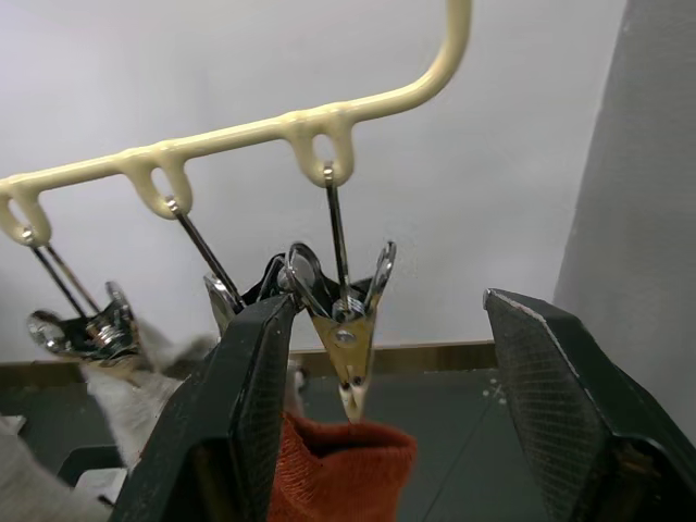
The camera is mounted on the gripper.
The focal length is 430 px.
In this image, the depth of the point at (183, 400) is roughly 2.7 inches.
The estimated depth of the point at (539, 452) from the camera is 3.1 inches.
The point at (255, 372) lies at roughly 2.8 inches from the camera.
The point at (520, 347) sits 3.4 inches from the camera.
